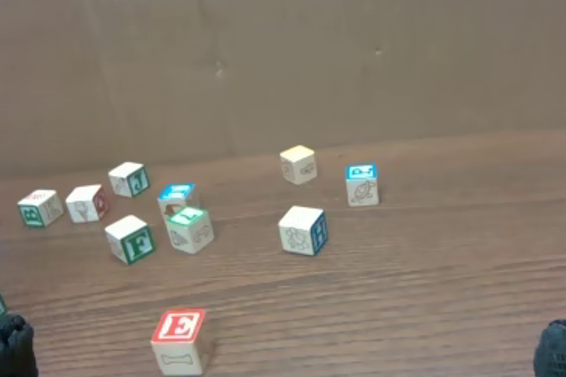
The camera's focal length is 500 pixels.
Q1. Is the green-faced cube located at (127,232) positioned less than 30 in from the arm's fingertips? Write 1 for yes and 0 for no.
A1. 1

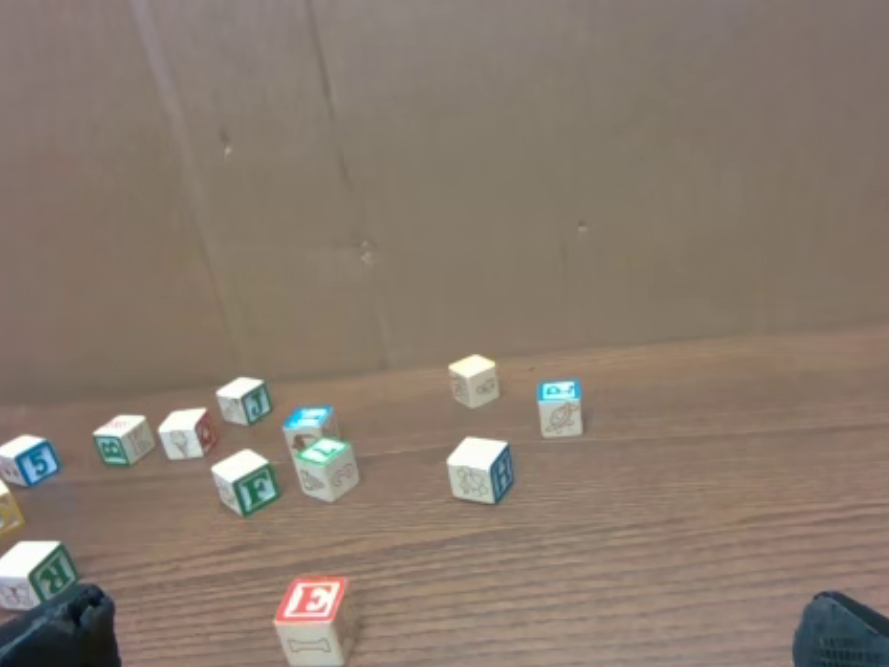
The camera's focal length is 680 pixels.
Q2. Is the green-faced cube located at (242,472) positioned less than 30 in from the arm's fingertips? Write 1 for yes and 0 for no.
A2. 1

